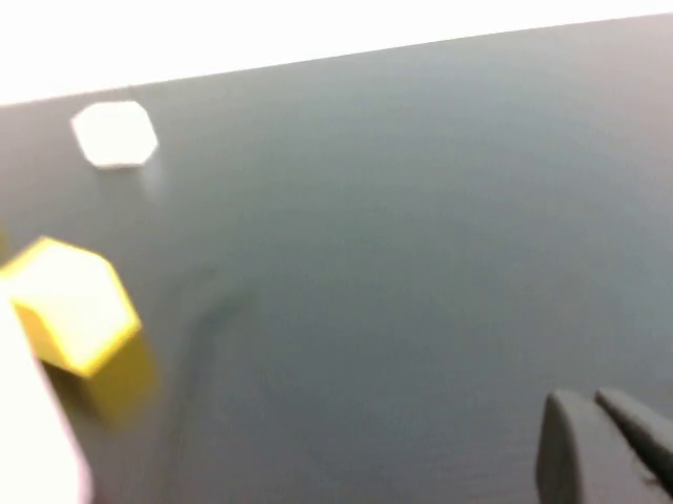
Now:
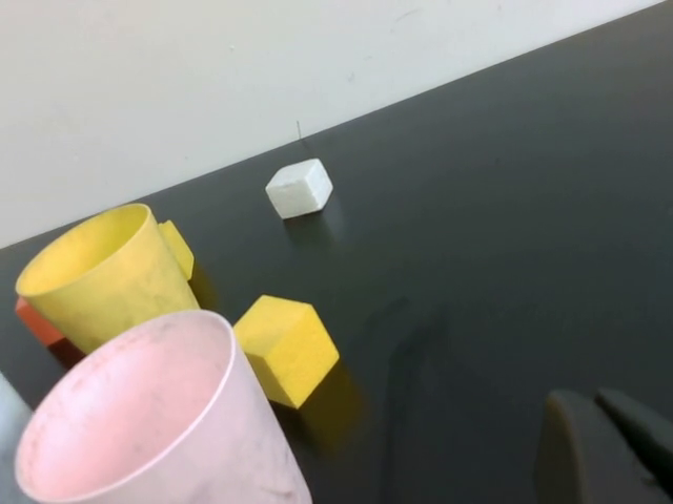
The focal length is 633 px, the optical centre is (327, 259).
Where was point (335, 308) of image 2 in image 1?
[138, 268]
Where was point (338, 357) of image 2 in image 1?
[135, 322]
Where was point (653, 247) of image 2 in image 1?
[456, 246]
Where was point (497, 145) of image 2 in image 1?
[331, 129]
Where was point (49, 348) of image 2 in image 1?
out of view
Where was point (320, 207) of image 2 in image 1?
[139, 162]
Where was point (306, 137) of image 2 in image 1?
[135, 85]
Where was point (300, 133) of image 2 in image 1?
[128, 80]
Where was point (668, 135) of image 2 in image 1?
[483, 147]
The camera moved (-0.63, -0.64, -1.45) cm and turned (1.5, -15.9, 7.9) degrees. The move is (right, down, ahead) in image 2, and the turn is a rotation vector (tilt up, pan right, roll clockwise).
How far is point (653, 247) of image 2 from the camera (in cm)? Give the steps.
Match in image 1: (456, 246)
Lens distortion: small
Without the rotation = (456, 246) rotated by (-1.5, 15.9, -7.9) degrees = (652, 230)
Disparity in y = 230 − 247 = -17 px
Pixels from centre = 230 − 259 = -29 px
Depth = (focal length × move down − pixels from centre × move ahead) / disparity = (633 × (-0.64) − (-29) × (-1.45)) / (-17) = (-405.12 − 42.05) / (-17) = -447.17 / (-17) = 26.3 cm
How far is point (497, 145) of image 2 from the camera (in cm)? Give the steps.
Match in image 1: (331, 129)
Lens distortion: small
Without the rotation = (331, 129) rotated by (-1.5, 15.9, -7.9) degrees = (493, 130)
Disparity in y = 130 − 145 = -15 px
Pixels from centre = 130 − 259 = -129 px
Depth = (focal length × move down − pixels from centre × move ahead) / disparity = (633 × (-0.64) − (-129) × (-1.45)) / (-15) = (-405.12 − 187.05) / (-15) = -592.17 / (-15) = 39.5 cm
